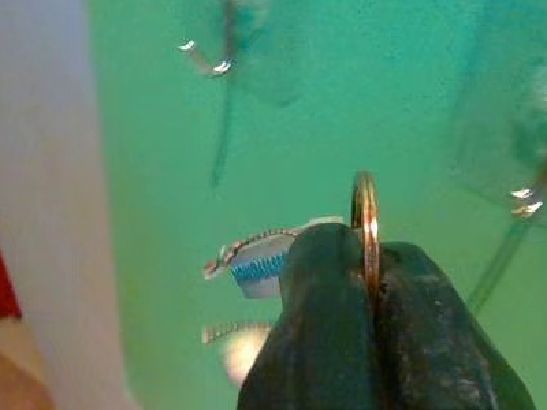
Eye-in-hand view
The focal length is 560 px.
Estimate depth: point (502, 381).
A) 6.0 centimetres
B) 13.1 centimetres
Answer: A
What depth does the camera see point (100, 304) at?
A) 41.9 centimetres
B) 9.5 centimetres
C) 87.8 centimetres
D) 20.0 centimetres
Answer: A
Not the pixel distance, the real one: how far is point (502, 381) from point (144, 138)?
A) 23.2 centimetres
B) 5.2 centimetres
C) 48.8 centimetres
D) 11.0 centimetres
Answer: A
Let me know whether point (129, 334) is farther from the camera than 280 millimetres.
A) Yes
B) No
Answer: A
